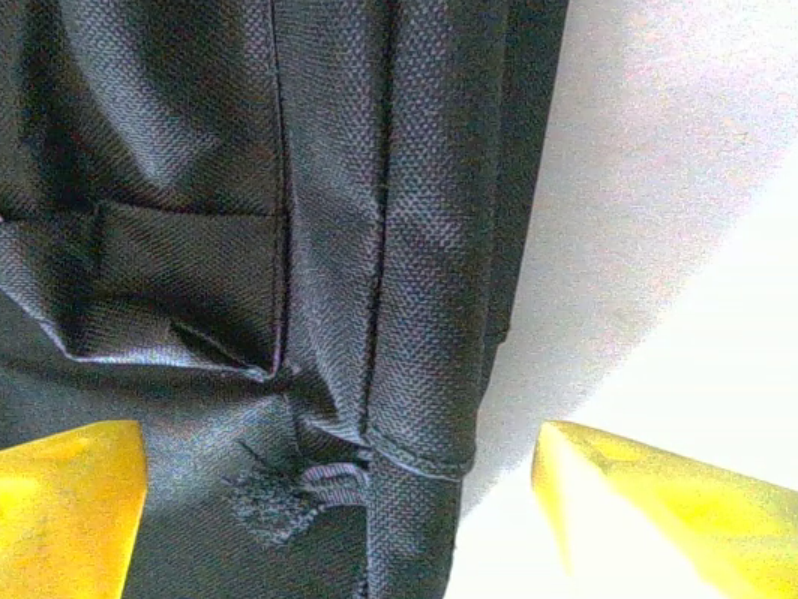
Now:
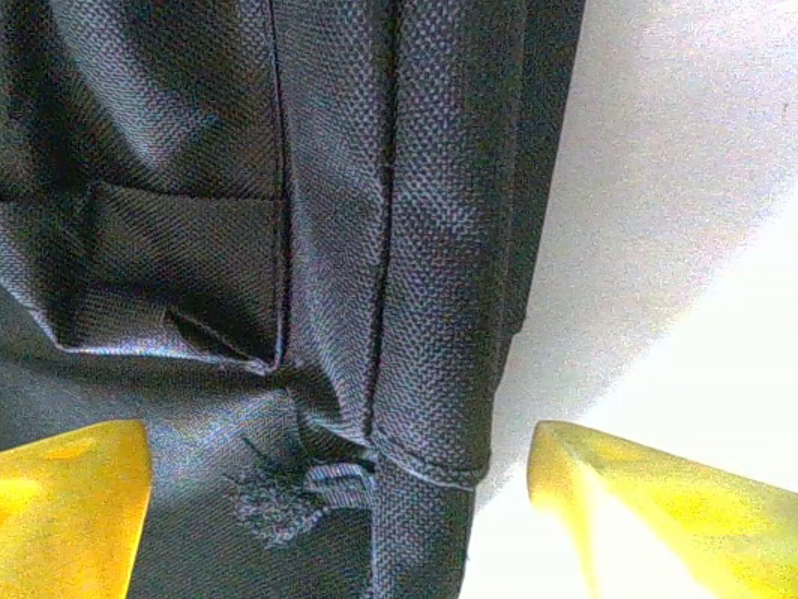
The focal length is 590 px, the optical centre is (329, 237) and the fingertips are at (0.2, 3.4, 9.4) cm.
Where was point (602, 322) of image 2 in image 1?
[585, 329]
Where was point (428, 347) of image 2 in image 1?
[419, 350]
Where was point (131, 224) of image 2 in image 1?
[136, 240]
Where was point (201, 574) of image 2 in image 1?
[199, 574]
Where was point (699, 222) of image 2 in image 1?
[672, 237]
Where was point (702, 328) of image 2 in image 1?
[678, 333]
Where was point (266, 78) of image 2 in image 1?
[269, 105]
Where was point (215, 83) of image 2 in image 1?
[221, 109]
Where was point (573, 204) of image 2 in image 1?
[554, 223]
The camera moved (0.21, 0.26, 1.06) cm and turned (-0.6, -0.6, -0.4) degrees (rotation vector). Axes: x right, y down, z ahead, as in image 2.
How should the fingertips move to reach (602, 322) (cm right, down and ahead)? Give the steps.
Same point in image 1: (585, 329)
Lens distortion: small, but the point shifts too little to triangulate reliably
Depth by eye ≈ 14.5 cm
Right of the camera = (x - centre x) × depth / focal length = (602 - 329) × 14.5 / 590 = 6.7 cm
Down from the camera = (y - centre y) × depth / focal length = (322 - 237) × 14.5 / 590 = 2.1 cm
Offset = (right, down, depth) - fingertips = (6.7, 2.1, 14.5) - (0.2, 3.4, 9.4) = (6.5, -1.3, 5.1) cm
Is that point where the fingertips would close? no
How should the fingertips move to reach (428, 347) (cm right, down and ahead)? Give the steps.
Same point in image 1: (419, 350)
Lens distortion: small
With the camera's turn undone = (419, 350) rotated by (0.6, 0.6, 0.4) degrees = (424, 344)
Shift in x = 424 - 428 = -4 px, too small to triangulate
Depth by eye ≈ 9.5 cm
Right of the camera = (x - centre x) × depth / focal length = (428 - 329) × 9.5 / 590 = 1.6 cm
Down from the camera = (y - centre y) × depth / focal length = (347 - 237) × 9.5 / 590 = 1.8 cm
Offset = (right, down, depth) - fingertips = (1.6, 1.8, 9.5) - (0.2, 3.4, 9.4) = (1.4, -1.6, 0.1) cm
Is that point where the fingertips would close? maybe
